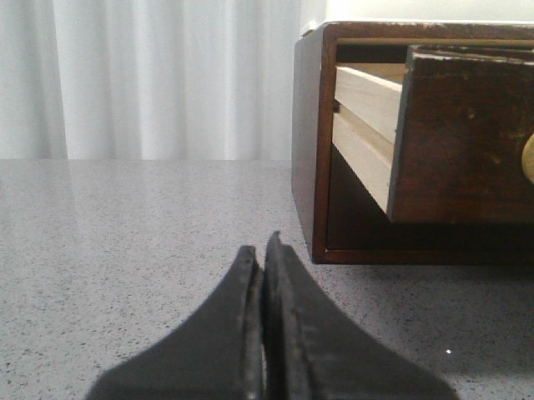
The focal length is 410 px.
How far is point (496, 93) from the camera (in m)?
0.176
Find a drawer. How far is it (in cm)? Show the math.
Location: (432, 129)
Opposite edges: (433, 46), (433, 222)
Span in the image = 222 - 46 = 176 px
Real span ~ 7.9 cm
Depth = focal length * real span / span in the image = 410 * 7.9 / 176 = 18.4 cm
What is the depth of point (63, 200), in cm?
56.3
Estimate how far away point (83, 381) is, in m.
0.241
